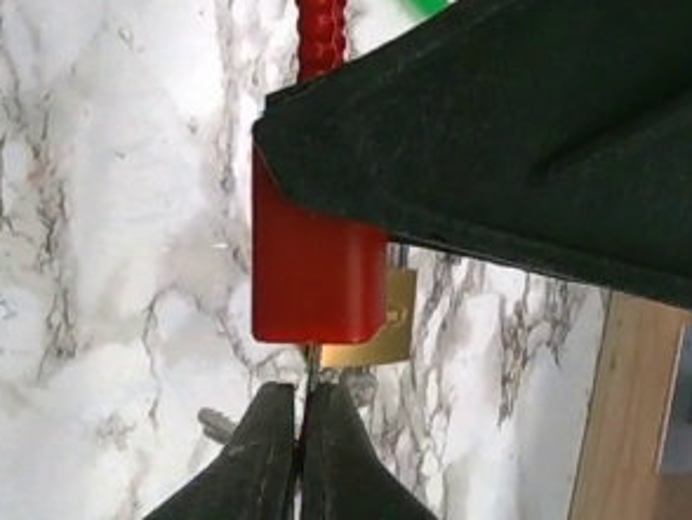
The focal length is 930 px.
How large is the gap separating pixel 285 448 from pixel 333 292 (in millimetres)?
25

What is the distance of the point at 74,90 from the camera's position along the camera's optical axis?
34.3 cm

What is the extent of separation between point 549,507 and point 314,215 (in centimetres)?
47.5

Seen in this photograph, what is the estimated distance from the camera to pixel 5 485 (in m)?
0.343

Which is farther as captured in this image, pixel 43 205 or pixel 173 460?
pixel 173 460

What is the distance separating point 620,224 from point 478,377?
39.8 centimetres

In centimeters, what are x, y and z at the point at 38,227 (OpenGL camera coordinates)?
(-11.3, 1.2, -34.0)

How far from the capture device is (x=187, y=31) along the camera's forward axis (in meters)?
0.370

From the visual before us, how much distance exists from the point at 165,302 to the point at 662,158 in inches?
11.42

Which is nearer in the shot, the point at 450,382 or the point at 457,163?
the point at 457,163

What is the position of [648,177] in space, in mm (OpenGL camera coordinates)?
(36, 10, -111)

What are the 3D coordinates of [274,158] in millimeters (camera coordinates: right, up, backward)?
(-9, 13, -121)

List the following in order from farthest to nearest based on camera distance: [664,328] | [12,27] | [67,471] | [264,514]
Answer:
[664,328]
[67,471]
[12,27]
[264,514]

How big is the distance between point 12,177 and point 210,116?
8.6 centimetres

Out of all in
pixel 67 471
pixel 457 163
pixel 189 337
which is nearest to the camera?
pixel 457 163

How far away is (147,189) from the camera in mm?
366

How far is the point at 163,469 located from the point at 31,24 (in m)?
0.183

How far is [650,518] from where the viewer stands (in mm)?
607

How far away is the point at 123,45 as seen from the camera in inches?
13.92

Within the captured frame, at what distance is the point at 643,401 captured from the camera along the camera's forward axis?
58.5cm

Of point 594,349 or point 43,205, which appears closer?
point 43,205

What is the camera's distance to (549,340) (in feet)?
1.766

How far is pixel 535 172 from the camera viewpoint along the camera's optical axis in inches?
4.47
